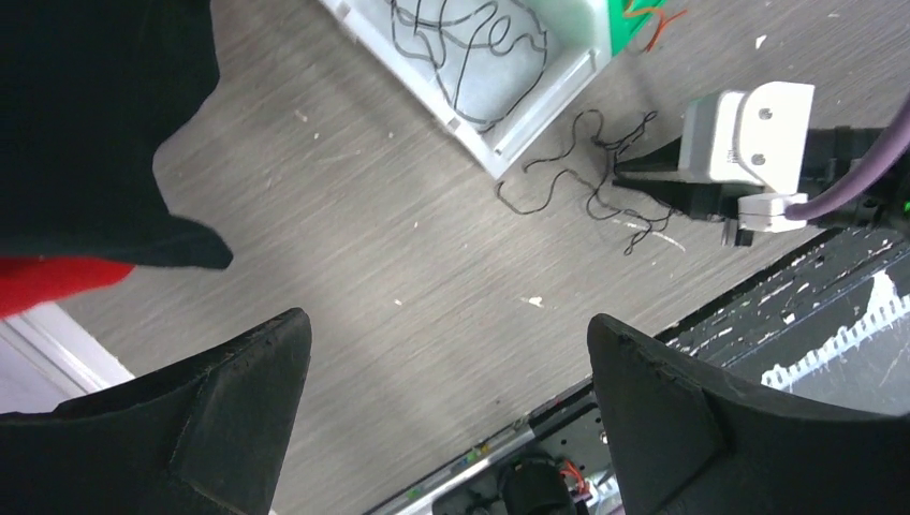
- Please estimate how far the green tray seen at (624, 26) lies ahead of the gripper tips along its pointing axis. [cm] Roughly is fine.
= 24
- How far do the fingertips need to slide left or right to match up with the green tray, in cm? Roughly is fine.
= right by 12
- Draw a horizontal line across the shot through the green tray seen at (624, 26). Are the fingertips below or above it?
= below
